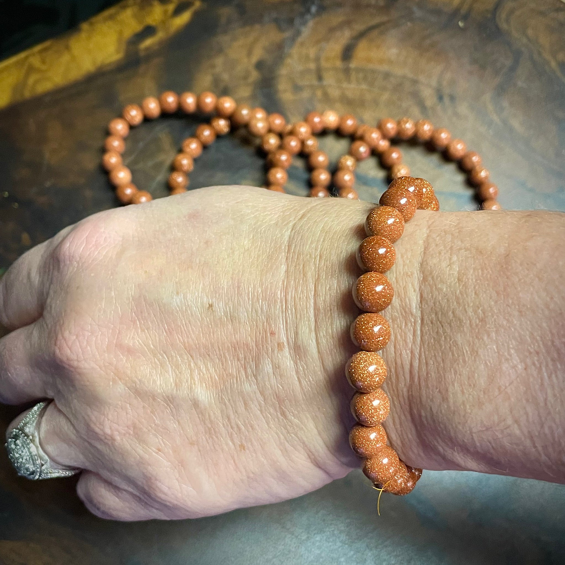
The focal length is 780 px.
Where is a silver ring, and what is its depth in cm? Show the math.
Location: (32, 449)
Edge pixels: (22, 420), (43, 478)
Apparent span = √((43 − 22)² + (478 − 420)²) = 62 px
Actual span ≈ 1.6 cm
Depth = focal length × actual span / apparent span = 780 × 1.6 / 62 = 20.1 cm
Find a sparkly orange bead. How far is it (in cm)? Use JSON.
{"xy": [373, 292], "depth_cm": 16.7}
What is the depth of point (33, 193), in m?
0.231
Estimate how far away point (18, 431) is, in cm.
20.3
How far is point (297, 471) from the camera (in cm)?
19.0
